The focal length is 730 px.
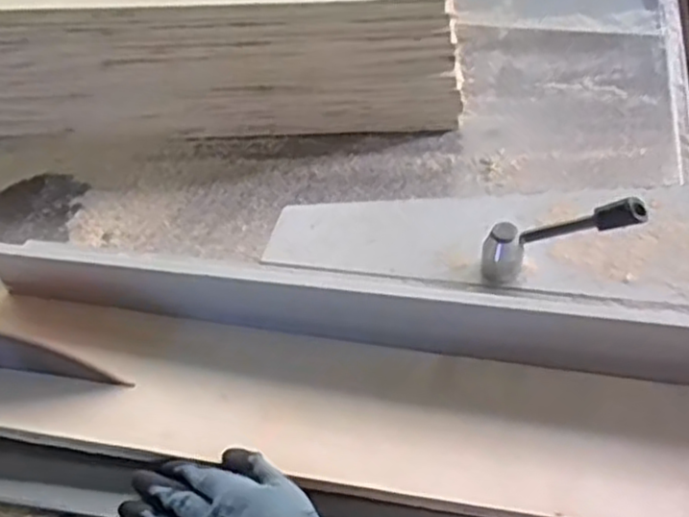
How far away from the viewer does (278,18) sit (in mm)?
748

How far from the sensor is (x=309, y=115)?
812mm

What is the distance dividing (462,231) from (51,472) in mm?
372

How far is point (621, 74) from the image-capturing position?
862mm

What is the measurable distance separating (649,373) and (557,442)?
0.304 feet

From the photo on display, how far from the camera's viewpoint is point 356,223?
2.094 ft

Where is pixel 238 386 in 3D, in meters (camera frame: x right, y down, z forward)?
(-0.078, 0.098, 0.549)

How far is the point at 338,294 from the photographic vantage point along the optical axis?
0.55m

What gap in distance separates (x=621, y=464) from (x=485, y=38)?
1.982 ft

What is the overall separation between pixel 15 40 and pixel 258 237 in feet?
1.00

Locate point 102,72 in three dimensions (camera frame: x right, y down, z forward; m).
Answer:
(-0.236, -0.179, 0.777)

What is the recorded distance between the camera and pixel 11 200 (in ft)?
2.57

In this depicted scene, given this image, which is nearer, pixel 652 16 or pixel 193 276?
pixel 193 276

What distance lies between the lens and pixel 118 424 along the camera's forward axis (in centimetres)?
53.8

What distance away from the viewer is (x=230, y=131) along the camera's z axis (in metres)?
0.83

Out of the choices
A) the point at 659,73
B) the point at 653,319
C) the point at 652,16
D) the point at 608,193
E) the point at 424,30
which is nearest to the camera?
the point at 653,319

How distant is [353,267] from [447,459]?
0.18 meters

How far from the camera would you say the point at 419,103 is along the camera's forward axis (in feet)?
2.59

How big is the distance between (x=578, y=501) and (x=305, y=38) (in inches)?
20.28

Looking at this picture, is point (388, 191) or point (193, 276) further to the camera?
point (388, 191)

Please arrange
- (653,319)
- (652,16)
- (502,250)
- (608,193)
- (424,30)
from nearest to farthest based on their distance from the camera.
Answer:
(653,319) → (502,250) → (608,193) → (424,30) → (652,16)

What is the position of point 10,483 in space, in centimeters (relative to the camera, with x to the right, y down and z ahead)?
(-24.4, 16.7, 54.3)

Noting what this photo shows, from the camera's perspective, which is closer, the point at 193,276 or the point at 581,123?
the point at 193,276
